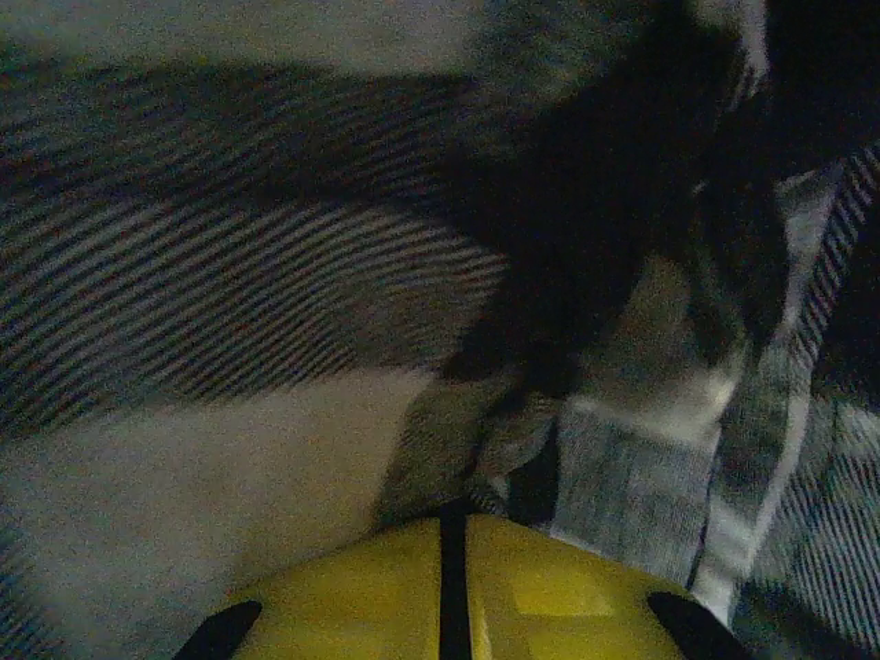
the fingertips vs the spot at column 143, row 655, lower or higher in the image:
higher
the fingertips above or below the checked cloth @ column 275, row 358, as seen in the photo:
below
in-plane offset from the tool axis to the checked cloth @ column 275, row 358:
left 20 mm and up 44 mm
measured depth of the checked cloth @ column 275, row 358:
60 mm
